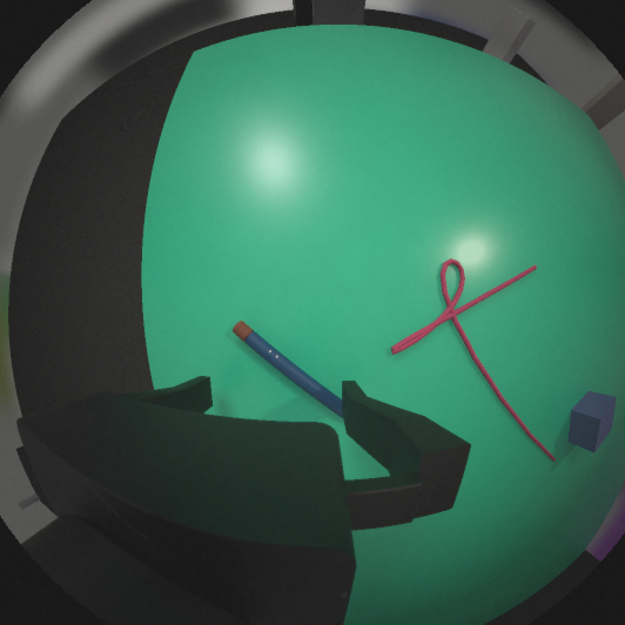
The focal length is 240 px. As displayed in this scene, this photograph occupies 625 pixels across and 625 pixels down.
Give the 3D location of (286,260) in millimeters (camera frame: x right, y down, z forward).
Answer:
(-18, -36, 159)

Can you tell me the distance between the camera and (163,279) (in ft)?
0.53

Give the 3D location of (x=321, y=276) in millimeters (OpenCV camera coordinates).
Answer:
(6, -24, 157)

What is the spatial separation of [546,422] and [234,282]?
33.0 centimetres

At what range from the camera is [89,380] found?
45.51 inches

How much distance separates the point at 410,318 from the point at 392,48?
1.243 ft

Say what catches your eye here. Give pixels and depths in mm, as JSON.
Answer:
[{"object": "pen", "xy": [288, 368], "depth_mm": 146}]

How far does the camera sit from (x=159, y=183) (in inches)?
6.60

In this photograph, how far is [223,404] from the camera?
15.6 centimetres

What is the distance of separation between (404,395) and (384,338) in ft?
0.14

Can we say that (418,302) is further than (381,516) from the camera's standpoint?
Yes

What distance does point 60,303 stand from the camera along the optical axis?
120.2 cm

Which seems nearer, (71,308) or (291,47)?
(291,47)

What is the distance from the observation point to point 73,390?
1164mm

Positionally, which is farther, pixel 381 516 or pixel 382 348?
pixel 382 348

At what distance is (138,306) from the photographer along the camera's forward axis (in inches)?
45.41

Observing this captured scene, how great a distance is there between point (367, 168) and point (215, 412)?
221mm

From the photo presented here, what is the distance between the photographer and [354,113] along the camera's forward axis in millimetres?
163
